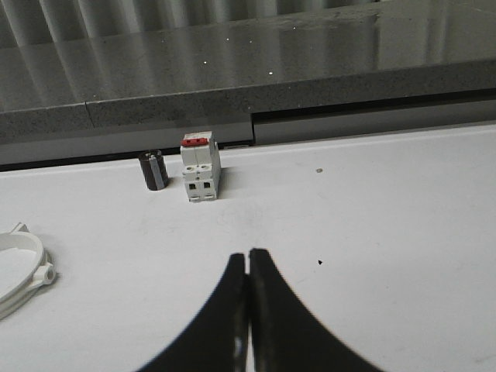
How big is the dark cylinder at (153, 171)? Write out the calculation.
Actual span ≈ 5.1 cm
Edges: (148, 151), (159, 189)
Span in pixels = √((159 − 148)² + (189 − 151)²) = 40 px
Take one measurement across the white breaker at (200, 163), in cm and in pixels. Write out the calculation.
Actual span ≈ 8.4 cm
Edges: (197, 132), (205, 199)
Span in pixels = √((205 − 197)² + (199 − 132)²) = 67 px
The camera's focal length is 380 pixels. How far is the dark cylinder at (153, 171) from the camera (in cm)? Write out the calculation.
Distance = focal length × actual span ÷ span in pixels = 380 × 5.1 ÷ 40 = 48.4 cm
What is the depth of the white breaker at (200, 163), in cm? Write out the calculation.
Distance = focal length × actual span ÷ span in pixels = 380 × 8.4 ÷ 67 = 47.6 cm
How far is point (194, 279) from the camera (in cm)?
35.6
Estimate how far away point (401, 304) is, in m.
0.304
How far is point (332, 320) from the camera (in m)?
0.299
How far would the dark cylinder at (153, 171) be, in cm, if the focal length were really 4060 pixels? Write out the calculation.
Distance = focal length × actual span ÷ span in pixels = 4060 × 5.1 ÷ 40 = 517.6 cm
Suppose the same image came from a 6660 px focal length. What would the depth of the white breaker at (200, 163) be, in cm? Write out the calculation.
Distance = focal length × actual span ÷ span in pixels = 6660 × 8.4 ÷ 67 = 835.0 cm
